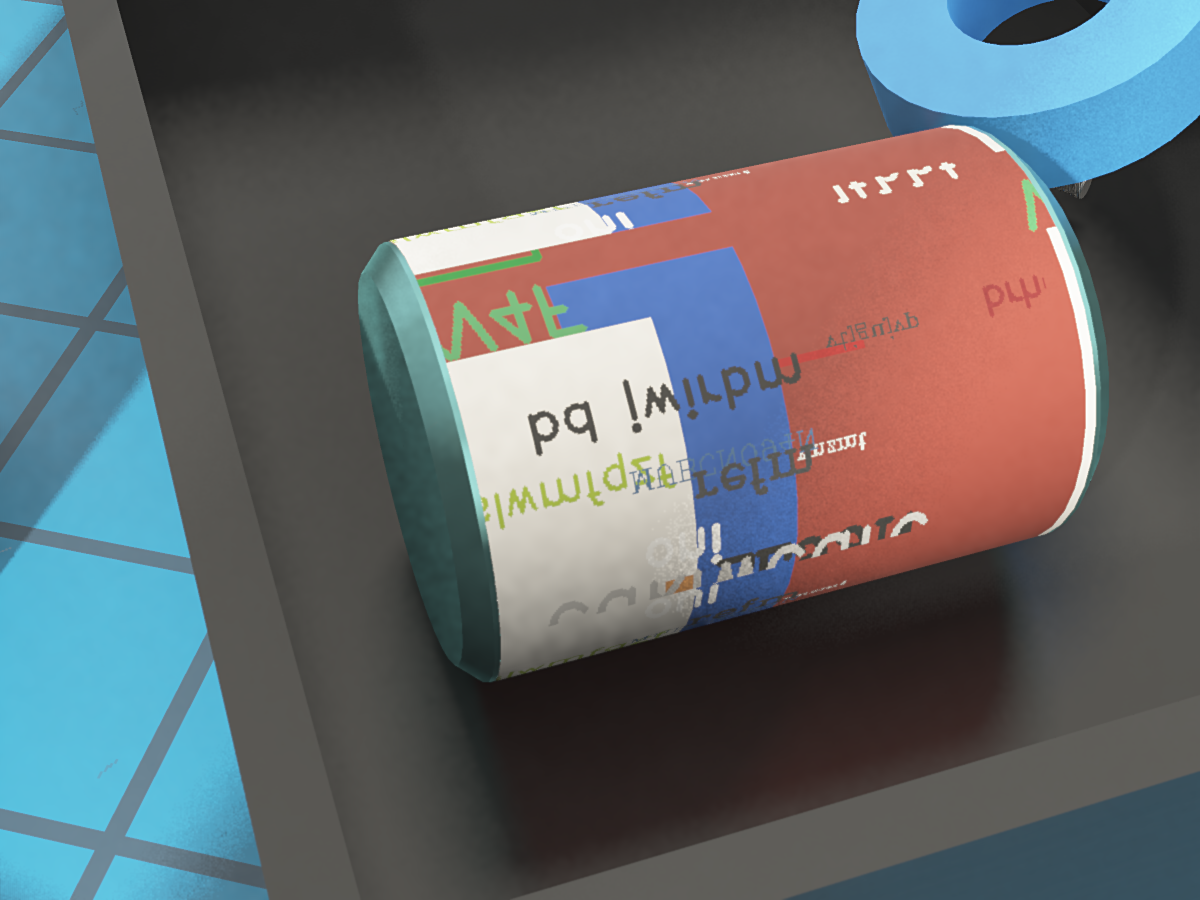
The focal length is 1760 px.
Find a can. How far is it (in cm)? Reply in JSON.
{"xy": [730, 392], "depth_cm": 26.4}
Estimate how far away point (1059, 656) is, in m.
0.31
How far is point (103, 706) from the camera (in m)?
0.30
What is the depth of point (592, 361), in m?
0.26
